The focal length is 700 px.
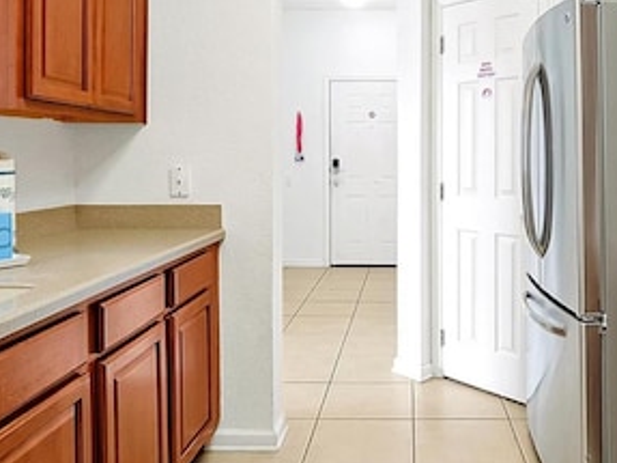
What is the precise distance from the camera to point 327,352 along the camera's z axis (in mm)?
4424

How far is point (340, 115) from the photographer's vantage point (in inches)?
307

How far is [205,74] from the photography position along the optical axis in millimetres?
2967

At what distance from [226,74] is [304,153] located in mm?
4914

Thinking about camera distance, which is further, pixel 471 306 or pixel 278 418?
pixel 471 306

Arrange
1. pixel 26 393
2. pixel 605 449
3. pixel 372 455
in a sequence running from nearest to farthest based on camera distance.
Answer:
pixel 26 393 < pixel 605 449 < pixel 372 455

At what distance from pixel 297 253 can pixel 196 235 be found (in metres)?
5.16

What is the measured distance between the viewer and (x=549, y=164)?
2296 millimetres

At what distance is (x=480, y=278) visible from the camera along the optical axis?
11.8ft

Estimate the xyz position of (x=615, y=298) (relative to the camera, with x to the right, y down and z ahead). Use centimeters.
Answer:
(95, 21, 206)

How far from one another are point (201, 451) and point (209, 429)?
0.45ft

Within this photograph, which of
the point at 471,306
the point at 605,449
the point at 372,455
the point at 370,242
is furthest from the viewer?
the point at 370,242

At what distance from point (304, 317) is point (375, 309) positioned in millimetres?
608

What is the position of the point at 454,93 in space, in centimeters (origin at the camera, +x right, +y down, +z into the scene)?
(79, -74, 369)

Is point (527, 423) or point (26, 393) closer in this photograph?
point (26, 393)

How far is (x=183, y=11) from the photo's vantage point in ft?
9.72

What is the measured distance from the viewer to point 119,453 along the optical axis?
1995mm

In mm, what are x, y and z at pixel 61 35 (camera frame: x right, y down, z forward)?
(-746, -604, 2286)

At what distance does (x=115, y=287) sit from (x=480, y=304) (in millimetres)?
2172

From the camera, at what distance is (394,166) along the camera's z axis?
305 inches

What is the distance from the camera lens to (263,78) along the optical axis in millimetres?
2929

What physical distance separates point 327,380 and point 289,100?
4.59 m

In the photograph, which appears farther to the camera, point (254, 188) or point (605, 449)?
point (254, 188)
